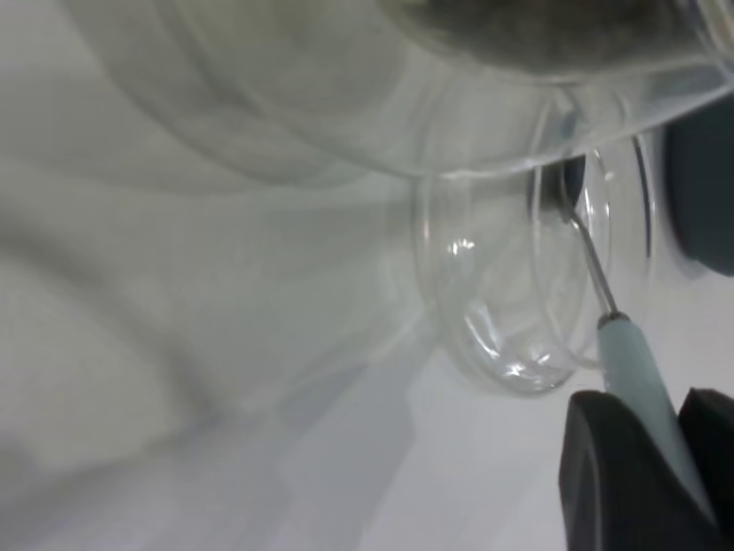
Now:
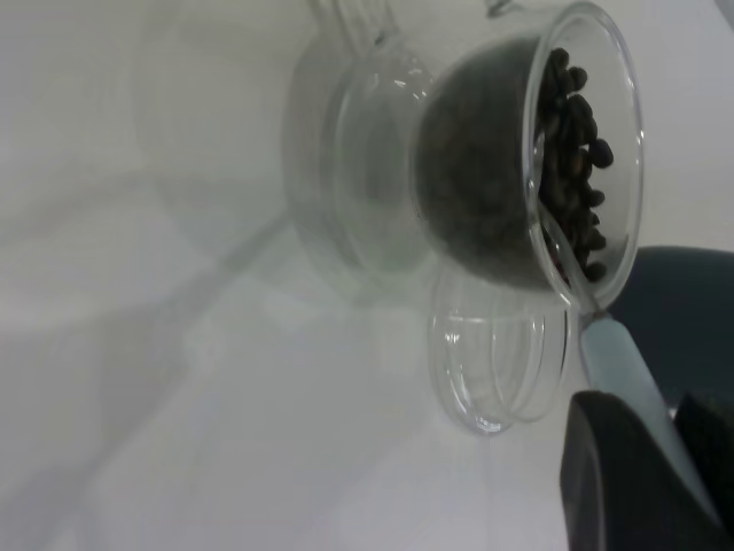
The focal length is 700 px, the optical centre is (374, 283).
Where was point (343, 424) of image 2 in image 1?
[264, 440]
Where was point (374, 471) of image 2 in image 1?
[344, 502]
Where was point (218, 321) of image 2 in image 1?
out of view
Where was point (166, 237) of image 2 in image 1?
out of view
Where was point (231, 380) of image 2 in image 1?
out of view
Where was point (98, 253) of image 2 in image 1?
out of view
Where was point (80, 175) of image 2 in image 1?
out of view
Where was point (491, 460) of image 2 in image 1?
[550, 424]
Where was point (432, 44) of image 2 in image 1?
out of view
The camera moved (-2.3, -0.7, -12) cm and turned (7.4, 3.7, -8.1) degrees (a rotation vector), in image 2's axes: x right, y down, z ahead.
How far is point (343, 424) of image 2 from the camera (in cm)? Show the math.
Match in image 1: (264, 440)
Lens distortion: small
Corrected for the turn = (264, 440) rotated by (-7.4, -3.7, 8.1) degrees = (183, 519)
Disparity in x = 183 - 343 = -160 px
Pixels from centre = 183 - 374 = -191 px
Depth = (focal length * move right - pixels from centre * move ahead) / disparity = (700 * (-2.3) - (-191) * (-12)) / (-160) = (-1610 - 2292) / (-160) = -3902 / (-160) = 24.4 cm
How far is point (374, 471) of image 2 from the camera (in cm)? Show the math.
Match in image 1: (344, 502)
Lens distortion: small
Corrected for the turn = (344, 502) rotated by (-7.4, -3.7, 8.1) degrees = (257, 597)
Disparity in y = 597 - 471 = 126 px
Pixels from centre = 597 - 283 = 314 px
Depth = (focal length * move down - pixels from centre * move ahead) / disparity = (700 * (-0.7) - 314 * (-12)) / 126 = (-490 - (-3768)) / 126 = 3278 / 126 = 26.0 cm
